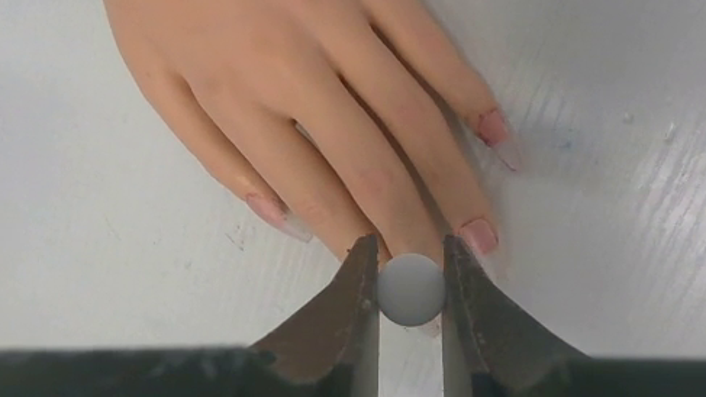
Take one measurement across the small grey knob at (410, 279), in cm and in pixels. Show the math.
Physical size ≈ 1.5 cm
Endpoints: (410, 254), (410, 326)
Size in pixels = 326 − 254 = 72 px
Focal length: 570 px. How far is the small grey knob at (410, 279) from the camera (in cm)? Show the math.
Distance from the camera = focal length × physical size / size in pixels = 570 × 1.5 / 72 = 11.9 cm
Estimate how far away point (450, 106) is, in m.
0.17
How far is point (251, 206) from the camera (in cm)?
18.7
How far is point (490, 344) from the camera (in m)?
0.08
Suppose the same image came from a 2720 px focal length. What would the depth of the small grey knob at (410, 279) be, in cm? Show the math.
Distance from the camera = focal length × physical size / size in pixels = 2720 × 1.5 / 72 = 56.7 cm
